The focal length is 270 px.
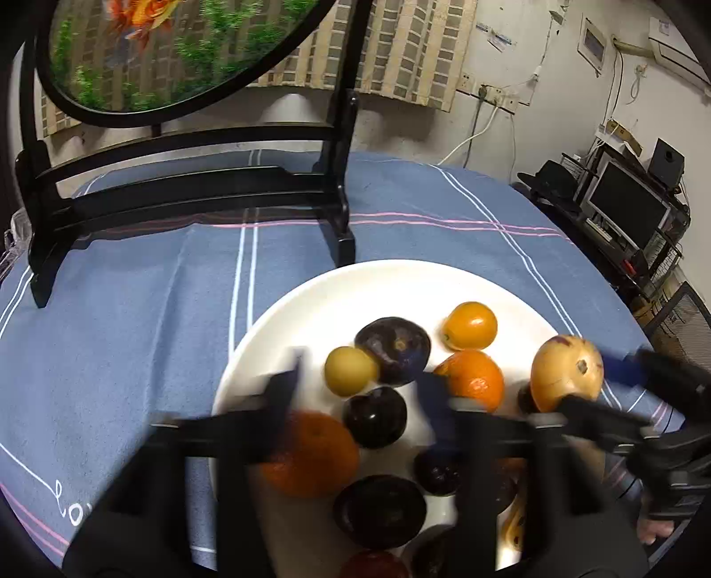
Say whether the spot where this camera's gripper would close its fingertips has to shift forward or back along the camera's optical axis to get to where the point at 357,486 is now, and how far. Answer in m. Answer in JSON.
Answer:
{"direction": "back", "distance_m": 0.033}

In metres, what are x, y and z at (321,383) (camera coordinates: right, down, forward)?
(-0.021, 0.060, 0.153)

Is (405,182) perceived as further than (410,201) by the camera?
Yes

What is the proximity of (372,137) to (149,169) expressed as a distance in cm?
73.5

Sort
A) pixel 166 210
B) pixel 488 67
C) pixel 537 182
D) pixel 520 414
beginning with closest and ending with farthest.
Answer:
pixel 520 414, pixel 166 210, pixel 488 67, pixel 537 182

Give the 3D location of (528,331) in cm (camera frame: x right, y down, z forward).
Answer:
(14.5, 4.1, 19.4)

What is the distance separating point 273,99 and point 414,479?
36.03 inches

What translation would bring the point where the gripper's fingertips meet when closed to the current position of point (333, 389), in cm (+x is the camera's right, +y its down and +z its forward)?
(-1.2, 2.5, 1.4)

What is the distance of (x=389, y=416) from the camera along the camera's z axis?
0.12m

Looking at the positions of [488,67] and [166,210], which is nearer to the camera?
[166,210]

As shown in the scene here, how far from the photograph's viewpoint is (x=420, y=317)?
0.20m

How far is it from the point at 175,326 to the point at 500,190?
20.66 inches

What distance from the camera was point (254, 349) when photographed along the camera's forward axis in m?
0.14

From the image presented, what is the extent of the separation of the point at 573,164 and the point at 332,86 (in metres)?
1.17

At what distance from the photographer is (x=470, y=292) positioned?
8.28 inches

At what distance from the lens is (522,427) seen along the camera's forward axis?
0.221 ft

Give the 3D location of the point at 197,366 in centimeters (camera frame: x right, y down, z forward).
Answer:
(-10.2, 5.4, 14.9)

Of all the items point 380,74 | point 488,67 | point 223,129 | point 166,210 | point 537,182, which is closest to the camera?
point 223,129

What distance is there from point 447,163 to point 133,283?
1056 millimetres

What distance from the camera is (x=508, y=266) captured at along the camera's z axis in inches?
10.73

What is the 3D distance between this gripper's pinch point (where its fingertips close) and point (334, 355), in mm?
20

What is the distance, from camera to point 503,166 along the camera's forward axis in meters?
1.01

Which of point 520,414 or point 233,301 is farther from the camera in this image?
point 233,301

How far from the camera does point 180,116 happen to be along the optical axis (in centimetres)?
16.4

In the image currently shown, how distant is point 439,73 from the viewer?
0.62 metres

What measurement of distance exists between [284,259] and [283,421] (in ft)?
0.59

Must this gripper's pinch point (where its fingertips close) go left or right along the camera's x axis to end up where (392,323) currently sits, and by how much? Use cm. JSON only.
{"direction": "right", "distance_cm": 2.3}
